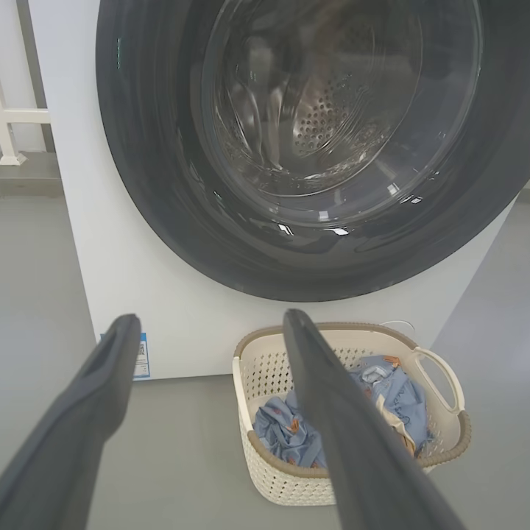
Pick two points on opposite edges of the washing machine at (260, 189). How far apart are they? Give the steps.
Real size ≈ 53.1 cm
Endpoints: (64, 189), (520, 189)
Apparent size = 520 - 64 = 456 px
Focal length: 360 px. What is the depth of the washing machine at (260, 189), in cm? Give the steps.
Distance from the camera = focal length * real size / apparent size = 360 * 53.1 / 456 = 41.9 cm
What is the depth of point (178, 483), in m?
0.507
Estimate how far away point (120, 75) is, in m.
0.318
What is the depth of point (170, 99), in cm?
34.8
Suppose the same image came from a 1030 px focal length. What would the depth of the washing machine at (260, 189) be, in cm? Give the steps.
Distance from the camera = focal length * real size / apparent size = 1030 * 53.1 / 456 = 119.9 cm
